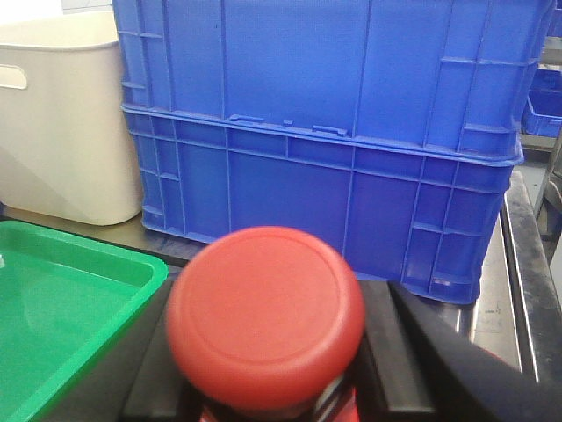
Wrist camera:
<question>distance camera the green tray at [73, 289]
A: 67 centimeters
B: 47 centimeters
C: 96 centimeters</question>
<answer>B</answer>
<question>distance camera the glossy red cap at [266, 309]
A: 14 centimeters
B: 22 centimeters
C: 36 centimeters
D: 9 centimeters</question>
<answer>D</answer>
<question>Planning a pinch grasp on the glossy red cap at [266, 309]: how wide is it?
A: 2 centimeters
B: 4 centimeters</question>
<answer>B</answer>
